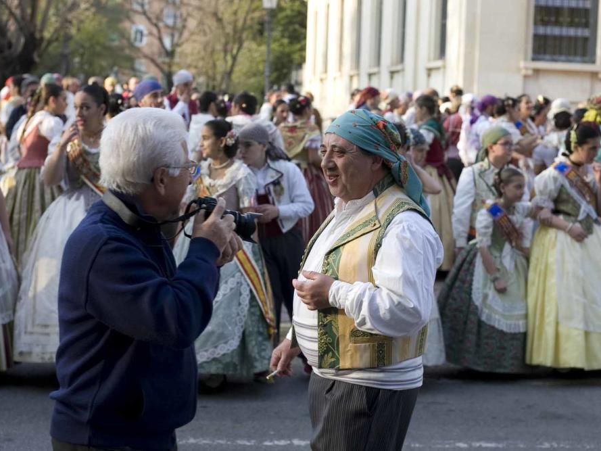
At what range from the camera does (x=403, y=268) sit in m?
3.54

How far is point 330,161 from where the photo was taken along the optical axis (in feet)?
12.6

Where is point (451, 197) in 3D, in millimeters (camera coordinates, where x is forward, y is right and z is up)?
(12381, 1748, 329)

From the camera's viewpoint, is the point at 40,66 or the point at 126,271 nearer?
the point at 126,271

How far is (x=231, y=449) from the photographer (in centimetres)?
605

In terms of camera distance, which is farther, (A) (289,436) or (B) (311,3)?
(B) (311,3)

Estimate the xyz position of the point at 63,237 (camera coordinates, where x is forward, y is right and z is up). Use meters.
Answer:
(7.20, -1.59, -0.08)

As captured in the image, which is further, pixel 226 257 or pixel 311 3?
pixel 311 3

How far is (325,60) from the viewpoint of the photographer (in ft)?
129

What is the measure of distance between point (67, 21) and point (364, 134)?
1324 inches

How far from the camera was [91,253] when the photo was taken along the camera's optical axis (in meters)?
3.03

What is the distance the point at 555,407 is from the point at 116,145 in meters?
4.87

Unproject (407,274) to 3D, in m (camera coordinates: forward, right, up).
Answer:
(3.54, 0.35, -0.16)

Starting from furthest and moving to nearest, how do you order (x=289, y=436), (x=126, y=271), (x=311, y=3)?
(x=311, y=3) > (x=289, y=436) > (x=126, y=271)

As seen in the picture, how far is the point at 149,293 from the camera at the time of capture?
2985mm

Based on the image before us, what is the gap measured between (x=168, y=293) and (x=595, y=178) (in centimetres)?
561

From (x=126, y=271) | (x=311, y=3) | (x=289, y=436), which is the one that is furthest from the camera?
(x=311, y=3)

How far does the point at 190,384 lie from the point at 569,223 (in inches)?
201

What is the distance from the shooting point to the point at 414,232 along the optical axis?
362cm

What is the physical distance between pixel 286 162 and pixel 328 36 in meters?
31.3

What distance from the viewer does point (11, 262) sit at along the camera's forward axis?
7.39 m

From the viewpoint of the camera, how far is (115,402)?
10.1 ft

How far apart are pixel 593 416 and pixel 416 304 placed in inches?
152
